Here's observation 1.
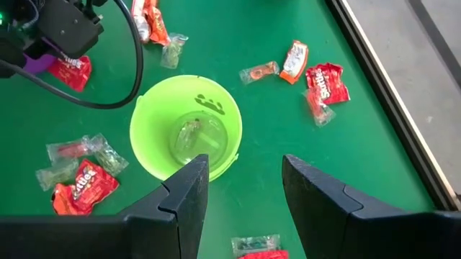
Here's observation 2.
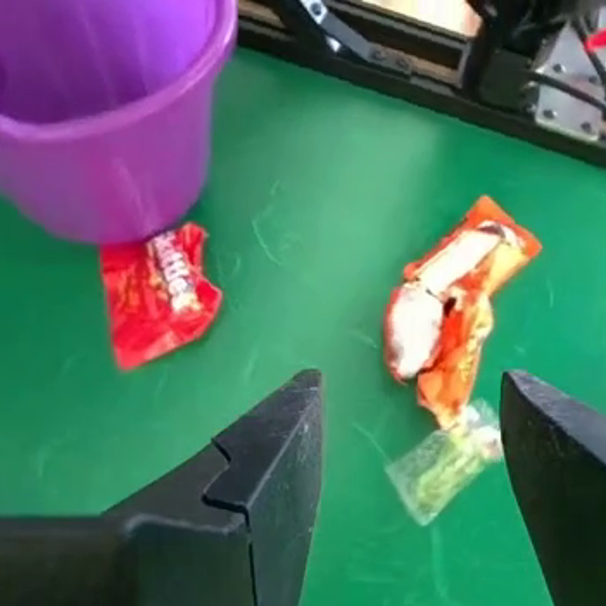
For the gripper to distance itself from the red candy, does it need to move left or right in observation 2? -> right
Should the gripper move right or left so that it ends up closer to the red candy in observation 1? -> right
